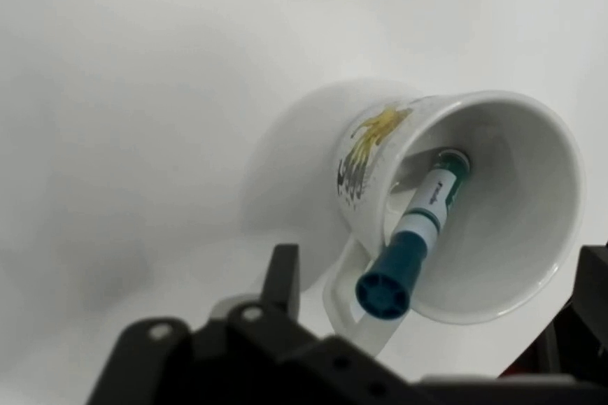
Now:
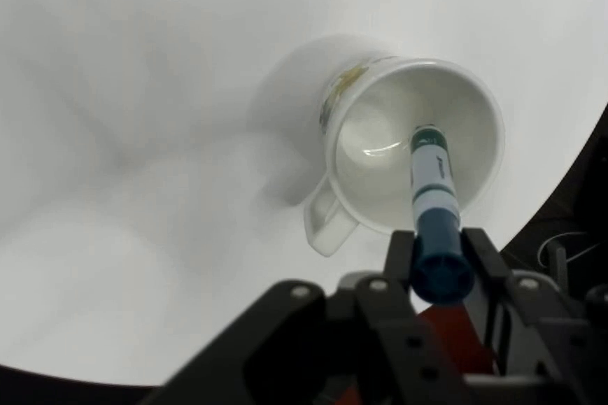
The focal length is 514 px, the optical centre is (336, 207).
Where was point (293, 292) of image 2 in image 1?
on the gripper
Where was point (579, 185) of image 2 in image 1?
hidden
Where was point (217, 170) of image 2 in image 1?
[208, 258]
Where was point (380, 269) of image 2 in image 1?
on the gripper
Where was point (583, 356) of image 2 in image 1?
on the gripper
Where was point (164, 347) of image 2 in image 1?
out of view
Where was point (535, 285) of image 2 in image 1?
on the gripper
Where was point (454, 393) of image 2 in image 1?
on the gripper
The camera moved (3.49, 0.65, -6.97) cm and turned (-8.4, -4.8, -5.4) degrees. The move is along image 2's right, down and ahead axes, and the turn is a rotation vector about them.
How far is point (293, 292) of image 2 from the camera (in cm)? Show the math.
Same point in image 1: it moves with the camera, so can't triangulate
Depth ≈ 12.1 cm
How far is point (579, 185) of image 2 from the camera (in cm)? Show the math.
Same point in image 1: hidden, so can't triangulate
Depth ≈ 130.6 cm
